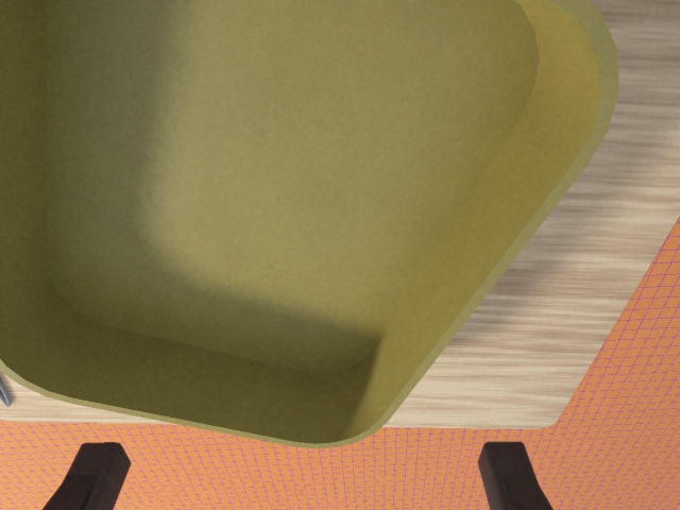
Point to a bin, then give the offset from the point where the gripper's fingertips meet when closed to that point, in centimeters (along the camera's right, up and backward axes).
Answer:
[275, 194], offset (-2.8, 8.9, -13.5)

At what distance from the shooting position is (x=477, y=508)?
501 mm

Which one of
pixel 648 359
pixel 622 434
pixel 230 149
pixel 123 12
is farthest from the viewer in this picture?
pixel 622 434

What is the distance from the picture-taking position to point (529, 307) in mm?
314

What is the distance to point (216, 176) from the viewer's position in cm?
24.5

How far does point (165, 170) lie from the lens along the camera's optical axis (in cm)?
24.3

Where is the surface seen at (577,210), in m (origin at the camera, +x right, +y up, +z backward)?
(0.146, 0.027, -0.266)

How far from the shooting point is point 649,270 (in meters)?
0.297

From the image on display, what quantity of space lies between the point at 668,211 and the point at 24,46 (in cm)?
35.5

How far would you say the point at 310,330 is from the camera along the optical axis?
319mm

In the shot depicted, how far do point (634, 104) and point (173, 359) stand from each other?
0.326m

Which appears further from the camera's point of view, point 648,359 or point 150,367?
point 648,359

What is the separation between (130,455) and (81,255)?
24.6cm

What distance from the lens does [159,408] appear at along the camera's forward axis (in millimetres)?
280

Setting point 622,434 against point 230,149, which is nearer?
point 230,149

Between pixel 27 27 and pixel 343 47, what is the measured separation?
13.7cm

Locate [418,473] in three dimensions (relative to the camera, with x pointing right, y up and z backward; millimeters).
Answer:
(81, -228, -451)

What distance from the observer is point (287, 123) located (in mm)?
228
